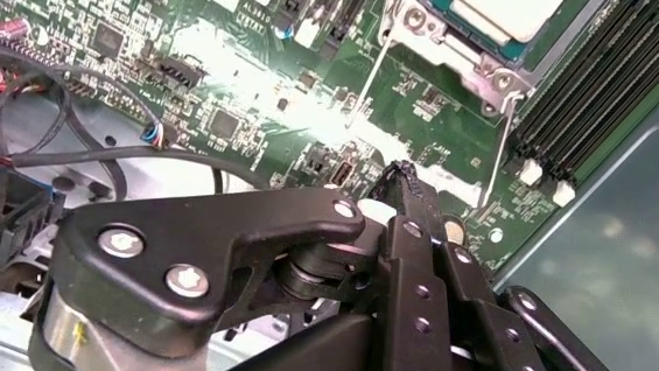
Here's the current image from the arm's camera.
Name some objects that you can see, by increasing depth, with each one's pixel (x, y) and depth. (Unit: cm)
1. black cable: [64, 104]; 20.8 cm
2. black cable: [119, 85]; 20.9 cm
3. black cable: [114, 172]; 21.8 cm
4. black cable: [218, 184]; 23.9 cm

